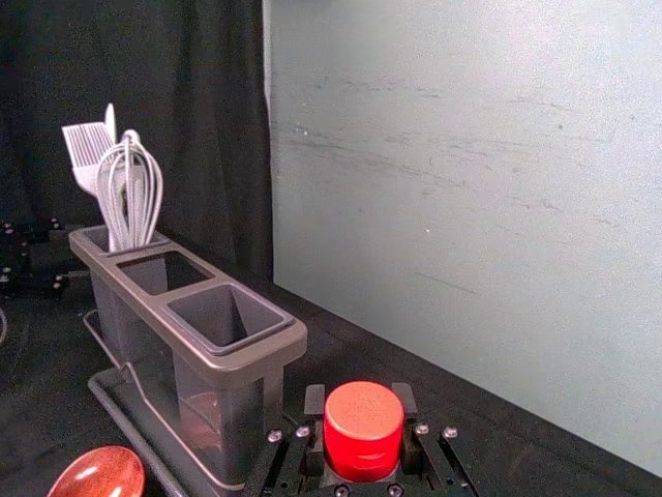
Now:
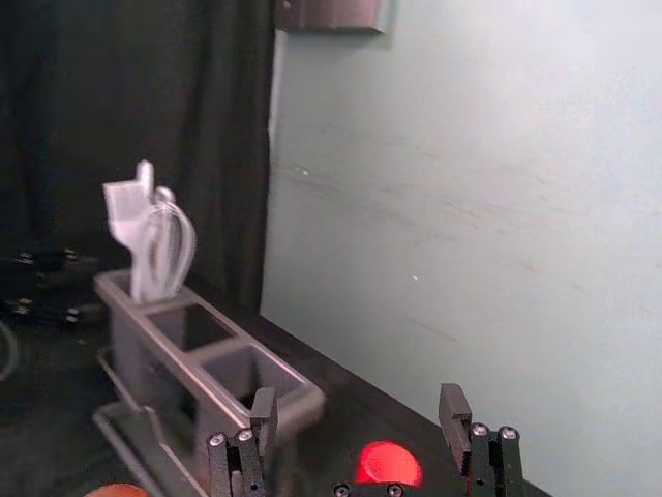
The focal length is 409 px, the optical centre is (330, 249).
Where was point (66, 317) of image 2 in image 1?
[53, 285]
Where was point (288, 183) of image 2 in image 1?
[288, 147]
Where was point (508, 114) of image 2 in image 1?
[516, 37]
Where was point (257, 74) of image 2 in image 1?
[245, 31]
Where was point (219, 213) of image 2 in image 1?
[221, 184]
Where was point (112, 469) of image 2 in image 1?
[107, 435]
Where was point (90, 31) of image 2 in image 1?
out of view
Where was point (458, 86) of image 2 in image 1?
[459, 14]
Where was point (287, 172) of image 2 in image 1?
[286, 135]
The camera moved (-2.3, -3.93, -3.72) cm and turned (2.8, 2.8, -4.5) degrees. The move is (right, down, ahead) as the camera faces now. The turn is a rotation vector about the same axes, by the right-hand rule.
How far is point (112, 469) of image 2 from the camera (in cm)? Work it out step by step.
Match in image 1: (107, 435)
Lens distortion: small
Corrected for the turn = (107, 435) rotated by (-2.8, -2.8, 4.5) degrees = (59, 446)
Shift in x = 59 - 112 = -53 px
Pixels from centre = 59 - 330 = -271 px
Depth = (focal length * move right - pixels from centre * move ahead) / shift = (409 * (-2.3) - (-271) * (-3.72)) / (-53) = (-940.7 - 1008.12) / (-53) = -1948.82 / (-53) = 36.8 cm
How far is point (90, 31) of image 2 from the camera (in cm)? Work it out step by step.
Match in image 1: out of view, so can't triangulate
Depth by eye ~ 71.1 cm
